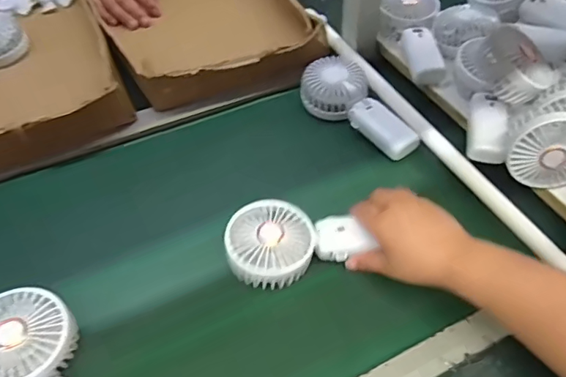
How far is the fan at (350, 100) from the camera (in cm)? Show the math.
Edges: (301, 74), (419, 140)
Actual size ≈ 17.6 cm
Size in pixels = sqrt((419 - 301)^2 + (140 - 74)^2) = 135 px
Focal length ≈ 480 px
Distance = focal length * actual size / size in pixels = 480 * 17.6 / 135 = 62.6 cm
